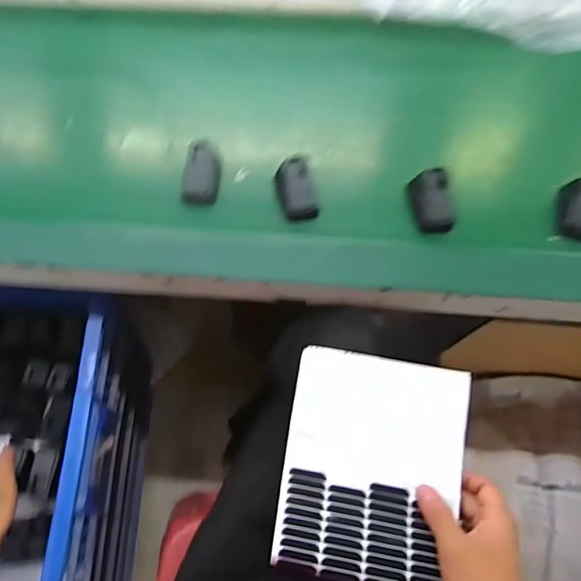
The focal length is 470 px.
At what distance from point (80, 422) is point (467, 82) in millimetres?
1563

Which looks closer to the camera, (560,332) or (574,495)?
(574,495)

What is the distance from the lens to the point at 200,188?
0.525m

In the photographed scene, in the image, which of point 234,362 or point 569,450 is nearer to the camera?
point 569,450

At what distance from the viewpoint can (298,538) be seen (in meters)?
0.436

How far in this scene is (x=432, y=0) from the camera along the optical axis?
65.4cm

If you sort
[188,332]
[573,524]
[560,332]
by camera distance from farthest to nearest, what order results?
1. [188,332]
2. [560,332]
3. [573,524]

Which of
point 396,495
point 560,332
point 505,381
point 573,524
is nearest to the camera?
point 396,495

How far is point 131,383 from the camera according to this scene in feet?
2.547

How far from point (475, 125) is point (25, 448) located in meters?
1.544

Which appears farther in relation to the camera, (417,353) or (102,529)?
(417,353)

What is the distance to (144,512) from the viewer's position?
1.040m

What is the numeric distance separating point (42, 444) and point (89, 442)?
0.320 ft

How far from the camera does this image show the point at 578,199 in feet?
1.797

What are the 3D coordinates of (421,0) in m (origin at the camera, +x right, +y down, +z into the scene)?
(0.169, -0.386, 0.657)

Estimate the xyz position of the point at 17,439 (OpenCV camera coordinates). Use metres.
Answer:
(-0.379, 0.207, 0.605)

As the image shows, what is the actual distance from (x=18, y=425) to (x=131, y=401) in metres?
0.193

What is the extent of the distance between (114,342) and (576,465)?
0.768m

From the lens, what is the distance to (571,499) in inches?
31.47

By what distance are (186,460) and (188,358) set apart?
23.5 centimetres

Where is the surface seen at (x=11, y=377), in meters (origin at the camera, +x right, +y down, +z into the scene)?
(-0.422, 0.132, 0.660)

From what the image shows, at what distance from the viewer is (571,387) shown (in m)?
0.899

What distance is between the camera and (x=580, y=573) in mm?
771
